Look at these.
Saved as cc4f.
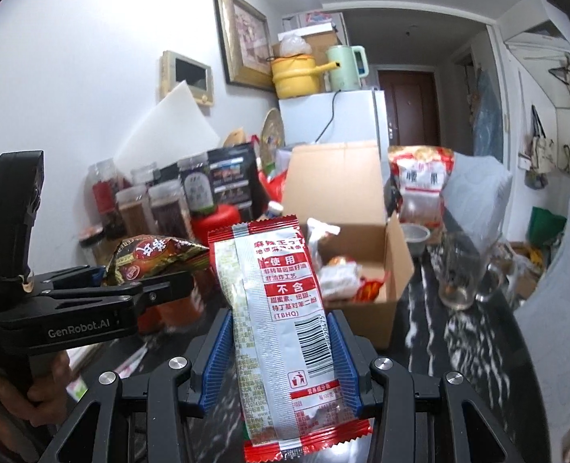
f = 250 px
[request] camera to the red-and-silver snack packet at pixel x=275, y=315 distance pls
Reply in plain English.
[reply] The picture puts the red-and-silver snack packet at pixel x=275, y=315 at a depth of 11.6 cm.
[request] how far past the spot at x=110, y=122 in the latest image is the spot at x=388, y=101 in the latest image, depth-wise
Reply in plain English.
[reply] The camera's distance to the spot at x=388, y=101 in the latest image is greater than its distance to the spot at x=110, y=122 in the latest image by 282.8 cm.
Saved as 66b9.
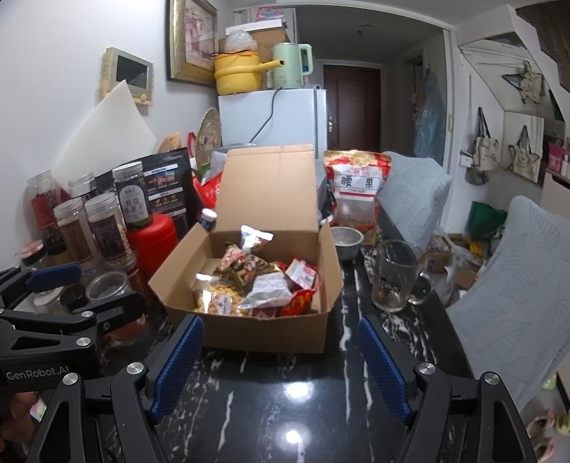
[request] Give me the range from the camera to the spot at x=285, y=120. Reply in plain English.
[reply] Relative to the camera, the spot at x=285, y=120 sits at a depth of 107.9 cm.
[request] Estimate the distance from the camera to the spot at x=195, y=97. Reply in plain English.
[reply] The spot at x=195, y=97 sits 97.4 cm from the camera.
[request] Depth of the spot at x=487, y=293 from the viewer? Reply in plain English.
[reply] The distance between the camera and the spot at x=487, y=293 comes out to 52.2 cm.
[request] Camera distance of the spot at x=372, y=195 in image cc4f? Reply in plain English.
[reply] The spot at x=372, y=195 in image cc4f appears at a camera distance of 50.7 cm.
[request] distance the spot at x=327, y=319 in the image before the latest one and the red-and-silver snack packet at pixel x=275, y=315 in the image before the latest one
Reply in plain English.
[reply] Measured point to point, the spot at x=327, y=319 in the image before the latest one and the red-and-silver snack packet at pixel x=275, y=315 in the image before the latest one are 2.6 cm apart.
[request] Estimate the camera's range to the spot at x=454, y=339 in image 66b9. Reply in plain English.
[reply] Looking through the camera, the spot at x=454, y=339 in image 66b9 is about 32.7 cm away.
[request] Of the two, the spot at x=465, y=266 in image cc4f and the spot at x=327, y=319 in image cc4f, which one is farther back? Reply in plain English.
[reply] Seen from the camera, of the spot at x=465, y=266 in image cc4f and the spot at x=327, y=319 in image cc4f the further one is the spot at x=465, y=266 in image cc4f.
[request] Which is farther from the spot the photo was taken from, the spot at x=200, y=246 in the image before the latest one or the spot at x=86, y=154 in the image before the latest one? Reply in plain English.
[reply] Checking the spot at x=200, y=246 in the image before the latest one against the spot at x=86, y=154 in the image before the latest one, the farther from the camera turns out to be the spot at x=86, y=154 in the image before the latest one.
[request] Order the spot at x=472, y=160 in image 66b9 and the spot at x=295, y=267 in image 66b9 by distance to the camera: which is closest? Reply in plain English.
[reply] Comparing the spot at x=472, y=160 in image 66b9 with the spot at x=295, y=267 in image 66b9, the nearer to the camera is the spot at x=295, y=267 in image 66b9.
